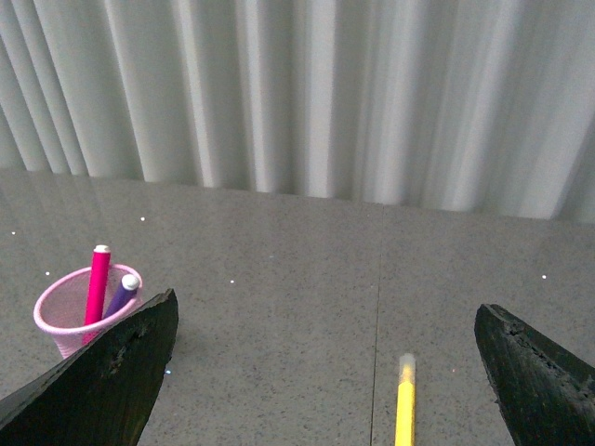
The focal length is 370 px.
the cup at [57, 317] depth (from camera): 32.8 centimetres.
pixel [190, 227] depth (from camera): 61.2 centimetres.
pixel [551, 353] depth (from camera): 7.6 centimetres.
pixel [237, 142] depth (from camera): 73.1 centimetres.
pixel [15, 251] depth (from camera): 55.6 centimetres.
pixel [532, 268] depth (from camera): 51.2 centimetres.
